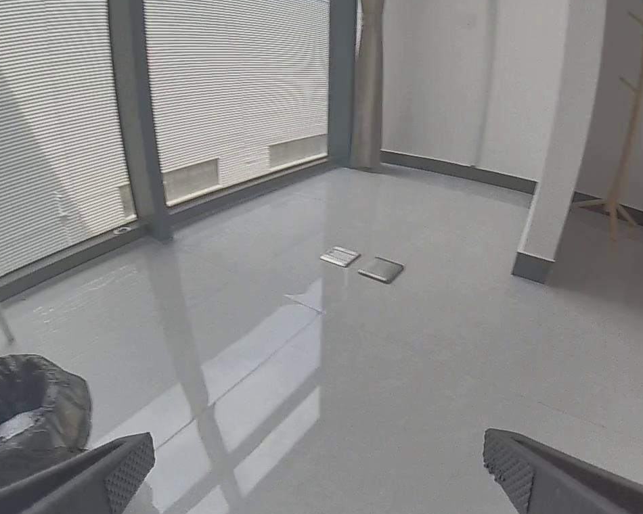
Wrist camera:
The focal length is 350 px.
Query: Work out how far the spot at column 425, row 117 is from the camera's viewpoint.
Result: Estimated at 234.9 cm.
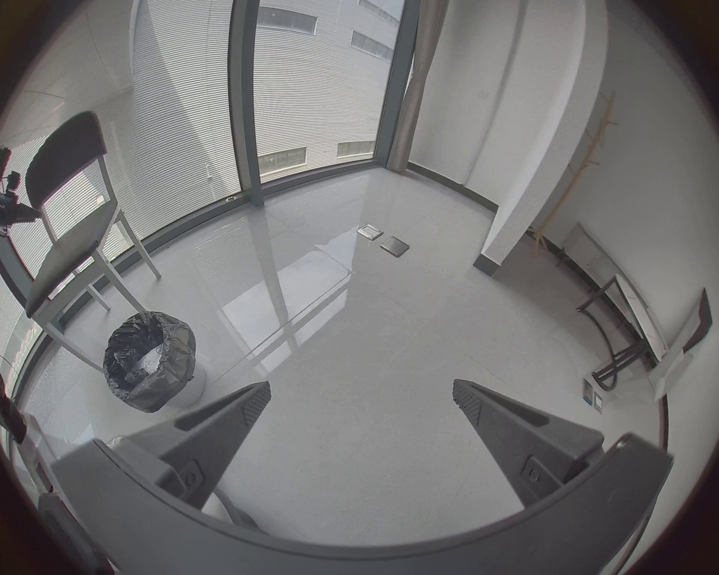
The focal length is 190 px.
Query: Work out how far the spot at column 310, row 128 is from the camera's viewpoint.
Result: Estimated at 117.6 cm.
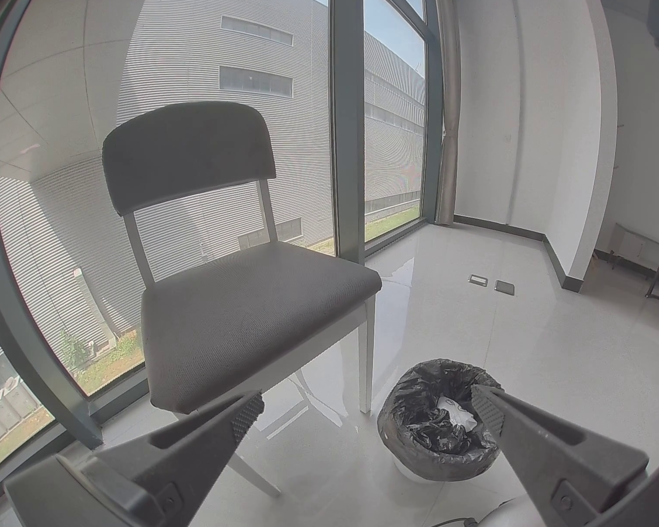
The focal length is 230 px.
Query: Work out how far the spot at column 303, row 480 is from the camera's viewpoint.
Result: Estimated at 39.2 cm.
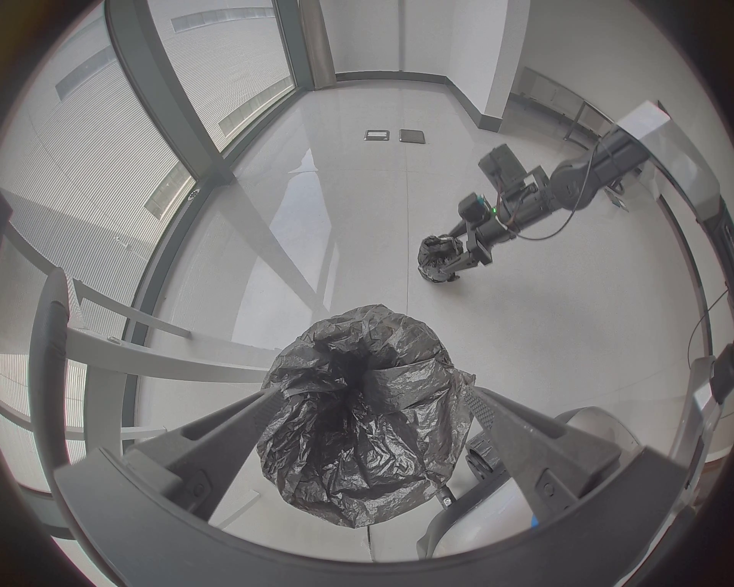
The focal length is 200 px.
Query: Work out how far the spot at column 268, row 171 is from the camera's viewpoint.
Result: Estimated at 74.3 cm.
